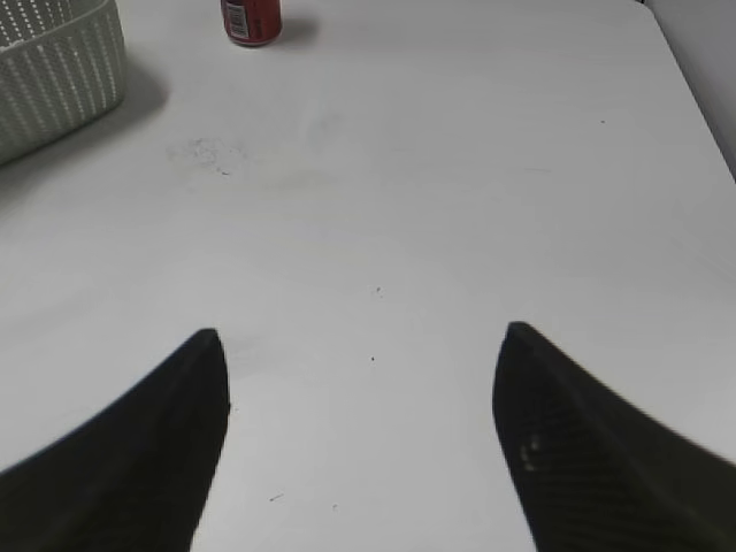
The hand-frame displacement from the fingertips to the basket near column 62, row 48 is 8.6 inches left, 1.5 inches up and 13.9 inches forward.
